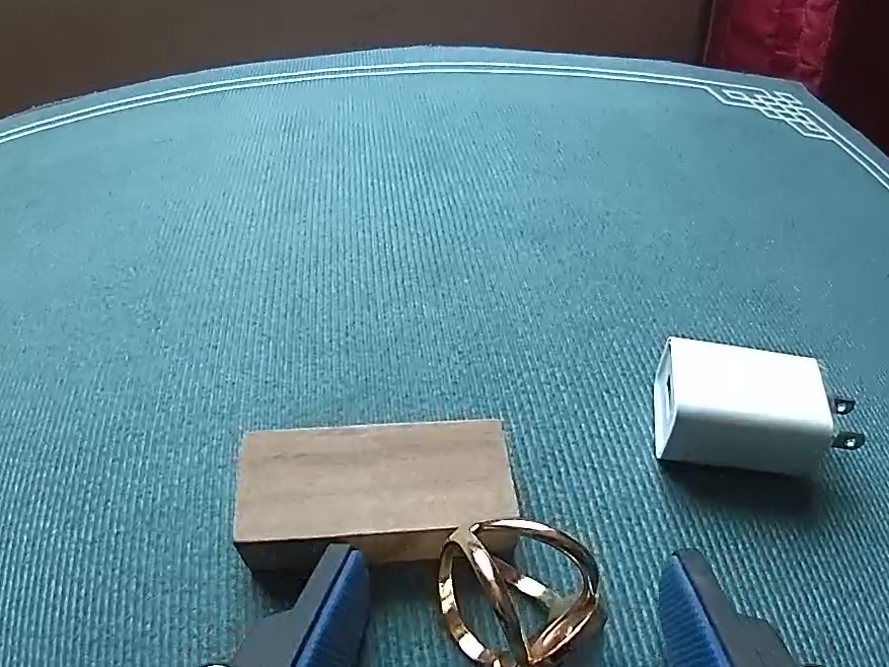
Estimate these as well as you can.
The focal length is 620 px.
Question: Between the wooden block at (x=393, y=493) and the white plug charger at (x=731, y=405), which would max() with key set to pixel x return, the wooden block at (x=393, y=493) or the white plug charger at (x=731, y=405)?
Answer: the white plug charger

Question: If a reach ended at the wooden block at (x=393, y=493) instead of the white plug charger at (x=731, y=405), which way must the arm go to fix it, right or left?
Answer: right

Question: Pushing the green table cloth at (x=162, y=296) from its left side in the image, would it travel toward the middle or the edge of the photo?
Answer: the middle

